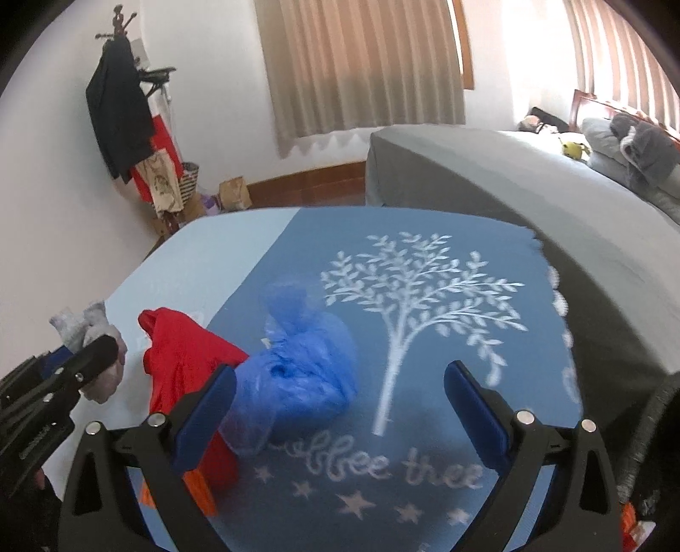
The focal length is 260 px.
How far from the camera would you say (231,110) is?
4.841 ft

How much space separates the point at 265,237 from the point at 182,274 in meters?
0.126

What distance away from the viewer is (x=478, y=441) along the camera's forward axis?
71 mm

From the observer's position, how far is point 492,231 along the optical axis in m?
0.274

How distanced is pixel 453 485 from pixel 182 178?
1.707m

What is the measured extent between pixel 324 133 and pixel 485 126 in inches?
59.70

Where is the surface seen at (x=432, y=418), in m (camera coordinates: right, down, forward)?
(0.054, 0.076, 0.134)

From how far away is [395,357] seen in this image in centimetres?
17.2

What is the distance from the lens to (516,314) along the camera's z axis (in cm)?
17.8

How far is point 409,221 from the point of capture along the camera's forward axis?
30.6cm

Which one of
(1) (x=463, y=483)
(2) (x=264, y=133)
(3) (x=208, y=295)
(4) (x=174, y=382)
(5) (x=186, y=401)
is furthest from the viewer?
(2) (x=264, y=133)

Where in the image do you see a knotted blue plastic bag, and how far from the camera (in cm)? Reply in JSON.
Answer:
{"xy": [298, 374], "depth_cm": 13.5}

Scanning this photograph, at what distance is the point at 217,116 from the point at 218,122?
52 millimetres

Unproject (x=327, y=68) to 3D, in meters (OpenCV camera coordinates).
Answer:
(-0.089, -1.567, 1.358)

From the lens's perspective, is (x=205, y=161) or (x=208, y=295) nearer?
(x=208, y=295)

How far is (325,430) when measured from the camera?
0.140m

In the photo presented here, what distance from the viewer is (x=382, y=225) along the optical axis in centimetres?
30.8

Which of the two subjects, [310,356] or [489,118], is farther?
[489,118]

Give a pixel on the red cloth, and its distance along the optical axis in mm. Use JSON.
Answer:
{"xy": [187, 357], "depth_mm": 148}
